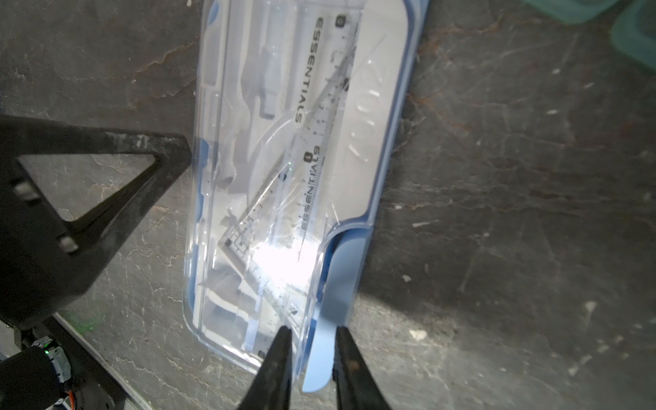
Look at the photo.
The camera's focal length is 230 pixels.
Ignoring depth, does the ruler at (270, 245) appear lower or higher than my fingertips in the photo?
higher
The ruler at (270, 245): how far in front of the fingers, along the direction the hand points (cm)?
3.3 centimetres
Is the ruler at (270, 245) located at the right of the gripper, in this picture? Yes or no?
no
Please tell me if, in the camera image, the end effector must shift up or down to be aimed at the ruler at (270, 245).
up
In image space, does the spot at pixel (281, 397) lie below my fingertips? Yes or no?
yes
